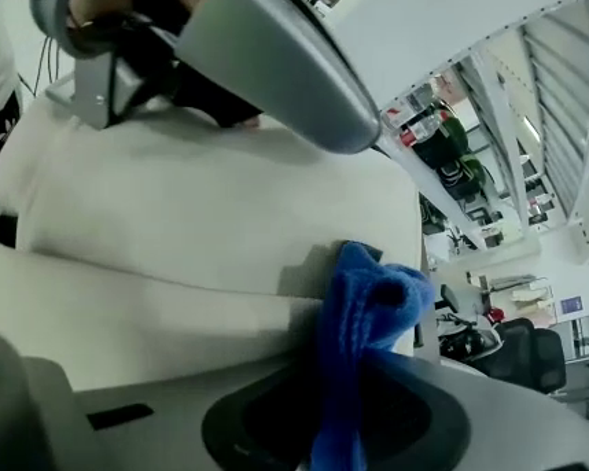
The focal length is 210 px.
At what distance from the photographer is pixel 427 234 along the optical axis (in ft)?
5.103

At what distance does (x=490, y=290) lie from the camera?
3215 mm

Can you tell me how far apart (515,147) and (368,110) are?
0.959m

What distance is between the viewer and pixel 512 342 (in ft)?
1.955

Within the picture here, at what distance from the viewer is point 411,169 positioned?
0.776 metres

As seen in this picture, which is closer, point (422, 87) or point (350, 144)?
point (350, 144)

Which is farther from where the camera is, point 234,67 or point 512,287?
point 512,287

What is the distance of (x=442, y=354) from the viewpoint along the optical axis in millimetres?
731

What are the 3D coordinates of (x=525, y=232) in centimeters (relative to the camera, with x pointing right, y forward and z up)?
(191.4, 107.8, 5.1)

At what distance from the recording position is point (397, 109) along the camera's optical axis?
21.86 inches

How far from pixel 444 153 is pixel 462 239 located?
13.455 ft

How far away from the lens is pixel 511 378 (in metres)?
0.507

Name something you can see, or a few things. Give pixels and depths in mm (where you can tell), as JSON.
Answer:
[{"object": "cream fabric", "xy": [170, 236]}, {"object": "cloth", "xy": [364, 304], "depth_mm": 86}]

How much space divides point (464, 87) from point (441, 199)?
27.57 inches

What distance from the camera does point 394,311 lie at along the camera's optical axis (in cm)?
8.4

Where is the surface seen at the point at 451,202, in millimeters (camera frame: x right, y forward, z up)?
(948, 1035, 219)

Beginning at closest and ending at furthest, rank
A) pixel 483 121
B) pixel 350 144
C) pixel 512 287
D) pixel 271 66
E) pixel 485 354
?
pixel 271 66 → pixel 350 144 → pixel 485 354 → pixel 483 121 → pixel 512 287

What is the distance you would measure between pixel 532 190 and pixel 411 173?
1414 mm
